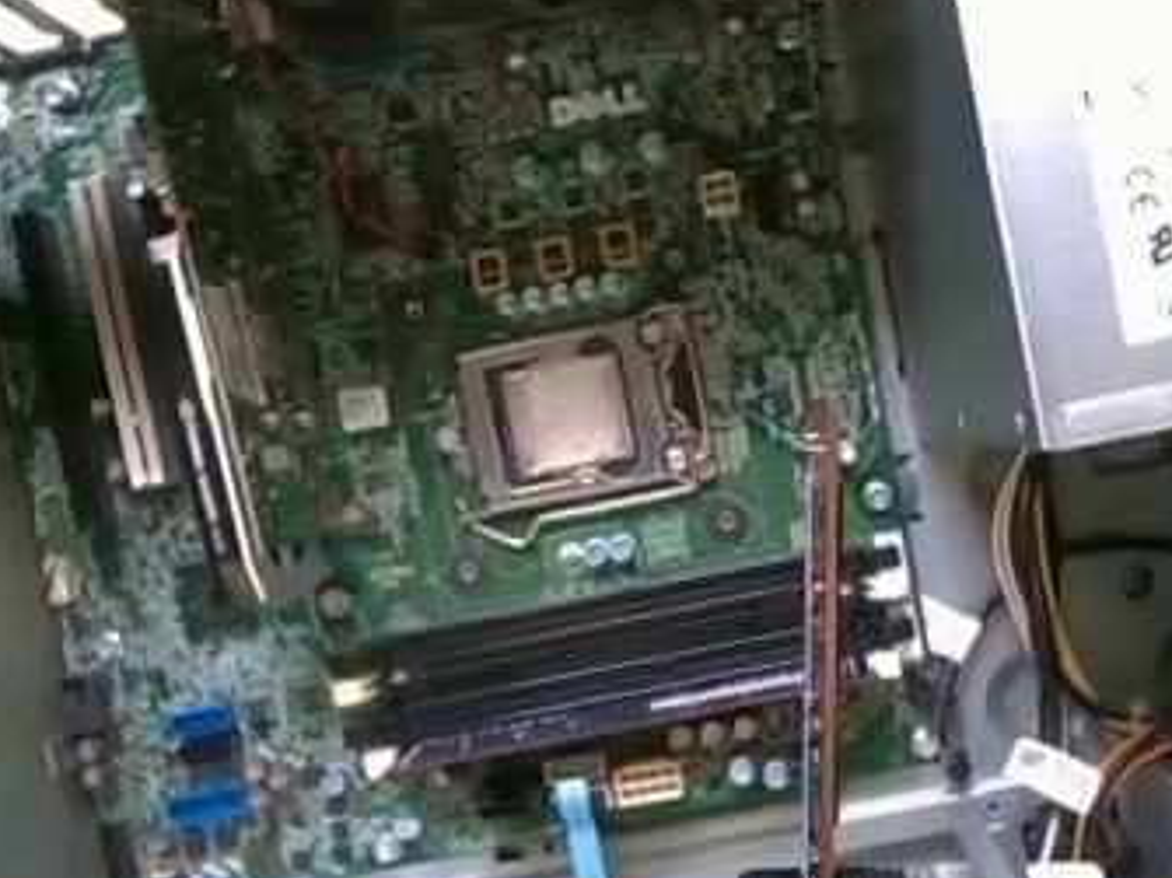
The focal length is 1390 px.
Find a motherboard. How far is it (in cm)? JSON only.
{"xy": [414, 362], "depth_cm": 39.2}
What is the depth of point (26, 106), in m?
0.39
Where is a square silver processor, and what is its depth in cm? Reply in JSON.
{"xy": [586, 414], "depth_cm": 38.8}
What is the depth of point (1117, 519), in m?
0.40
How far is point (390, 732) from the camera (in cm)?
38.1
